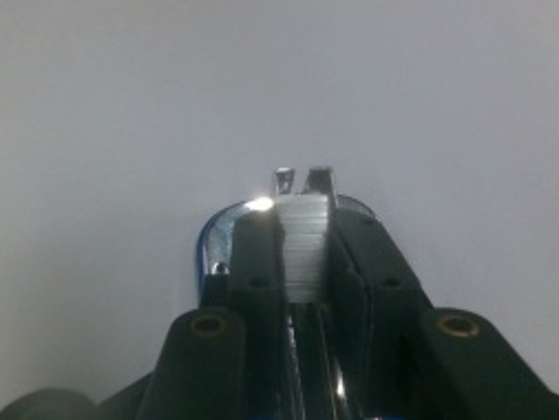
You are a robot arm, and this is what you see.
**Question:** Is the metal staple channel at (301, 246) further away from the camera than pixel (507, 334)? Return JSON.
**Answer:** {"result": false}

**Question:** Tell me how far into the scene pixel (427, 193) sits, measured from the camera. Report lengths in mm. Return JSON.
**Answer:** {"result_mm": 165}

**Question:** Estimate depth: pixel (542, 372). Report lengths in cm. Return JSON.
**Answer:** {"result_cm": 14.2}

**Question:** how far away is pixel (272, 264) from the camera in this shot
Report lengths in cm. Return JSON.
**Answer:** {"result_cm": 8.1}

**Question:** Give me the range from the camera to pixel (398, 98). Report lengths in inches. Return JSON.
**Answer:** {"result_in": 7.1}

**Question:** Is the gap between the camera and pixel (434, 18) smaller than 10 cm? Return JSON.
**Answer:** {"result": false}

